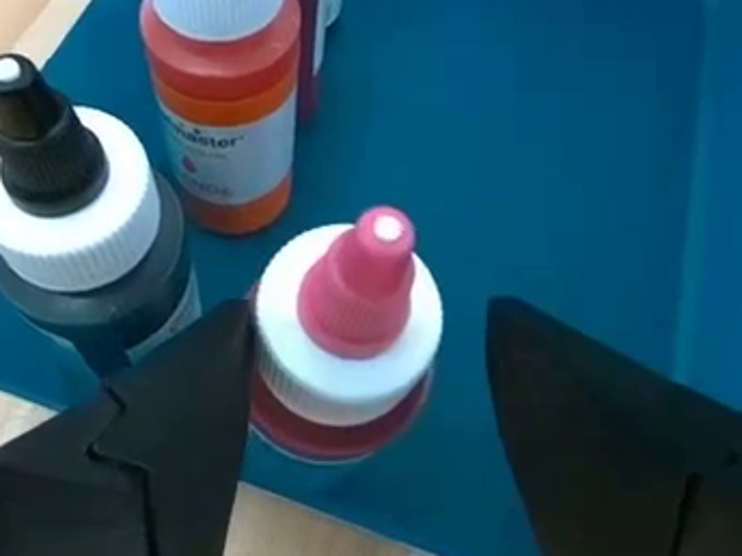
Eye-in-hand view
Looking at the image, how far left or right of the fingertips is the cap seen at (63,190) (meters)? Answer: 0.046 m to the left
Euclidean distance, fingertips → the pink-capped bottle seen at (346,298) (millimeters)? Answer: approximately 22 mm
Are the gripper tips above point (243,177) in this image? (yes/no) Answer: no
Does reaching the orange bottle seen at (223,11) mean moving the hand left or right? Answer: left
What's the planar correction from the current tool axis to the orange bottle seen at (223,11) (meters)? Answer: 0.027 m to the left / 0.046 m up
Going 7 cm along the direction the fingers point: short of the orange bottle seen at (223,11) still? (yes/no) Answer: no
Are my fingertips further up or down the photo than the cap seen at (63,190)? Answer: down
